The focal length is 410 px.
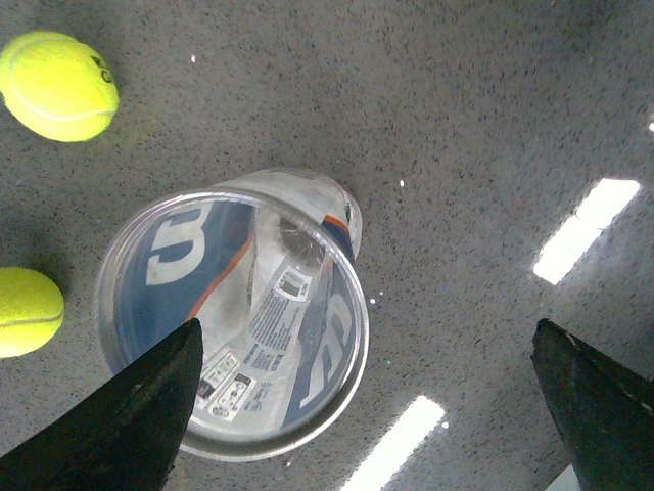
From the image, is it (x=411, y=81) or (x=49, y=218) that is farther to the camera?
(x=49, y=218)

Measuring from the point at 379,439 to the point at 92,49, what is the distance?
36.2 centimetres

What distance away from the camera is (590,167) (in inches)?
11.59

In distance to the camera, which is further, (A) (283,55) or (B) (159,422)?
(A) (283,55)

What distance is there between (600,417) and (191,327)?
8.7 cm

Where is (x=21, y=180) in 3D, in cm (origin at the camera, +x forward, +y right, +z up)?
(32.2, -24.3, 5.7)

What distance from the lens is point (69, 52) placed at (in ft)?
0.830

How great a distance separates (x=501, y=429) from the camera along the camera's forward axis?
1.091ft

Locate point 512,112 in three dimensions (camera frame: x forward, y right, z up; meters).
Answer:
(0.290, 0.133, 0.100)

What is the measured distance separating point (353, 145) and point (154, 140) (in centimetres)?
15.1

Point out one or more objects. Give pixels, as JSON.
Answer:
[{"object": "can", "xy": [235, 307]}]

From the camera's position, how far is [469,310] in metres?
0.318

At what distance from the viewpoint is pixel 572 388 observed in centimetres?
8.6

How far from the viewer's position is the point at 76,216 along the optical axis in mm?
323

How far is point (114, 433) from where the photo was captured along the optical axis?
6.5 centimetres

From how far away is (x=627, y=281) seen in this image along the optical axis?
1.008ft

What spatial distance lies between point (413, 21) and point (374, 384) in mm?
274
